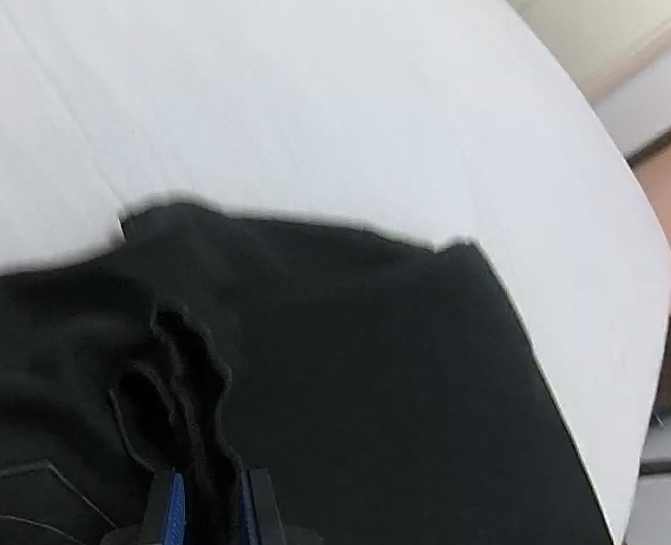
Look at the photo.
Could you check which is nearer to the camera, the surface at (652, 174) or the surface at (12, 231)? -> surface at (12, 231)
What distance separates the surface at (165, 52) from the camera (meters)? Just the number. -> 0.273
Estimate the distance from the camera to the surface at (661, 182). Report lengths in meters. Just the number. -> 3.098
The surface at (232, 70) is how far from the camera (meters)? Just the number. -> 0.303
